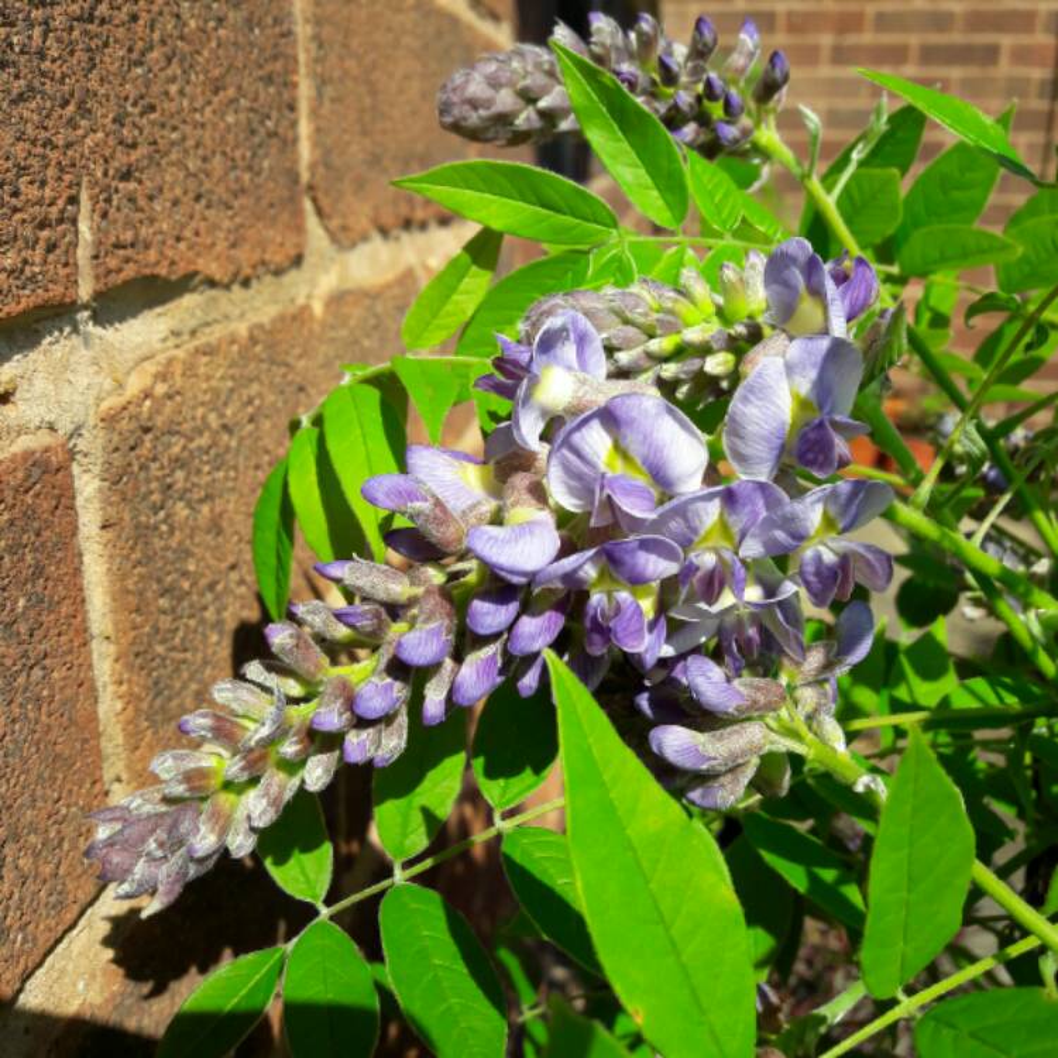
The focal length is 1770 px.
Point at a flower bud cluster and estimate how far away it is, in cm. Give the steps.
Pixel: (573, 567)
Endpoints: (99, 861), (861, 375)
Size in the image = sqrt((861 - 99)^2 + (861 - 375)^2) = 904 px
Actual size: about 10.8 cm
Distance from the camera = focal length * actual size / size in the image = 1770 * 10.8 / 904 = 21.1 cm
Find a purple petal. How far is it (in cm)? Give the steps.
Pixel: (759, 421)
Endpoints: (748, 477), (770, 357)
Size in the image = sqrt((770 - 748)^2 + (477 - 357)^2) = 122 px
Actual size: about 1.4 cm
Distance from the camera = focal length * actual size / size in the image = 1770 * 1.4 / 122 = 20.3 cm
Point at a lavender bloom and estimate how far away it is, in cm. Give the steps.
Pixel: (625, 460)
Endpoints: (548, 485), (700, 435)
Size in the image = sqrt((700 - 548)^2 + (485 - 435)^2) = 160 px
Actual size: about 1.8 cm
Distance from the camera = focal length * actual size / size in the image = 1770 * 1.8 / 160 = 19.9 cm
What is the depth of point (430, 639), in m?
0.21
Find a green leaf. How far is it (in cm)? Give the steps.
Pixel: (916, 872)
Endpoints: (893, 993), (924, 739)
Size in the image = sqrt((924 - 893)^2 + (993 - 739)^2) = 256 px
Actual size: about 2.8 cm
Distance from the camera = focal length * actual size / size in the image = 1770 * 2.8 / 256 = 19.4 cm
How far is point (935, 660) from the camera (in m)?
0.29
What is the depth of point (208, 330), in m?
0.30
